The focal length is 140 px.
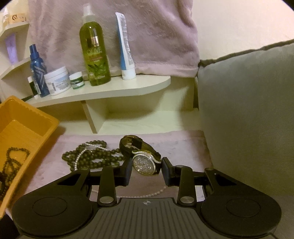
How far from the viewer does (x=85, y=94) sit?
0.239m

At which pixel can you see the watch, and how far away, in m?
(144,163), 0.117 m

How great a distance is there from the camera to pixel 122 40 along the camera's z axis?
208 millimetres

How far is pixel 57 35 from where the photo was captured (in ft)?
0.747

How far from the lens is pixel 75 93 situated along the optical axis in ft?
0.817

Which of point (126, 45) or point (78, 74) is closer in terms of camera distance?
point (126, 45)

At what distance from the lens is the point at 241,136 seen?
0.116 m

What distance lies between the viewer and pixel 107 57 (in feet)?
0.857

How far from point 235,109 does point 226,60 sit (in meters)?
0.094

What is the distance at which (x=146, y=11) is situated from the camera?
0.191 meters

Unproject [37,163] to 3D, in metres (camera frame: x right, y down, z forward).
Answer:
(-0.238, 0.086, 0.222)

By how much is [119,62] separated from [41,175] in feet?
0.947

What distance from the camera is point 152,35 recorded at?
0.733 ft

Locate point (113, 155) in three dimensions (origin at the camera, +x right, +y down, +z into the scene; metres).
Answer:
(-0.055, 0.053, 0.228)

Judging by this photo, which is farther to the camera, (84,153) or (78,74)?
(78,74)

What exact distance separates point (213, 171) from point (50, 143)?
1.135ft

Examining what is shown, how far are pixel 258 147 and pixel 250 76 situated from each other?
77mm

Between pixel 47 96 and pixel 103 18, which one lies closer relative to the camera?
pixel 103 18
